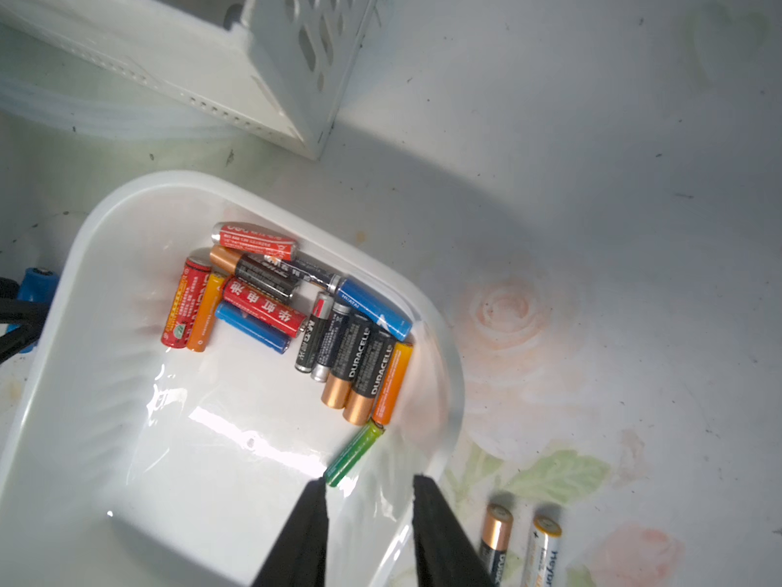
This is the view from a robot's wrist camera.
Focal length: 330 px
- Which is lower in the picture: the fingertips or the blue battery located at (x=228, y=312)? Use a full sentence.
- In the picture, the fingertips appear lower than the blue battery located at (x=228, y=312).
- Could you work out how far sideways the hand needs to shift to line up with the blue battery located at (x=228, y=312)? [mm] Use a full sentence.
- Compared with the fingertips, the blue battery located at (x=228, y=312) sits off to the side by 74 millimetres left.
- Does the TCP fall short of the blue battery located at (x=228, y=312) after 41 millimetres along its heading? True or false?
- True.
